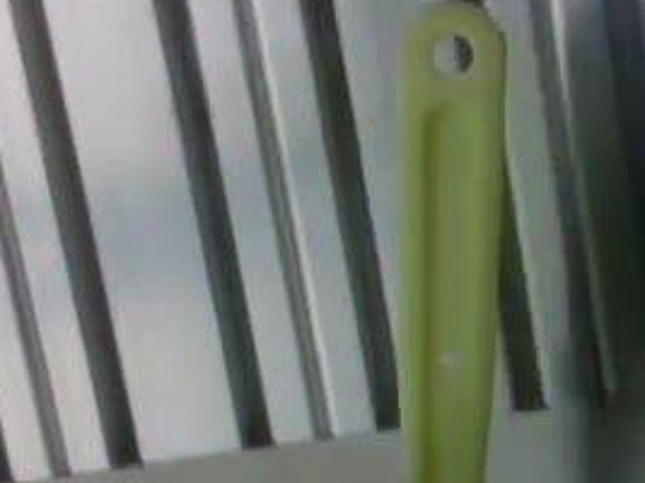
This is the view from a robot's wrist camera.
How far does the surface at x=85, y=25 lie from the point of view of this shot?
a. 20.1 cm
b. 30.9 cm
b. 30.9 cm
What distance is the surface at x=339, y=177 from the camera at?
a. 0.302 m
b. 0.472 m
a. 0.302 m
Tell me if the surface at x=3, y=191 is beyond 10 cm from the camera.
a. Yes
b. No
a. Yes
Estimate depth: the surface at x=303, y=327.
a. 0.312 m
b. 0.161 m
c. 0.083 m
a. 0.312 m
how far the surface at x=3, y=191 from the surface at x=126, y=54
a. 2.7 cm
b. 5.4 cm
b. 5.4 cm
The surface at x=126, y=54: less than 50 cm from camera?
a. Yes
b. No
a. Yes
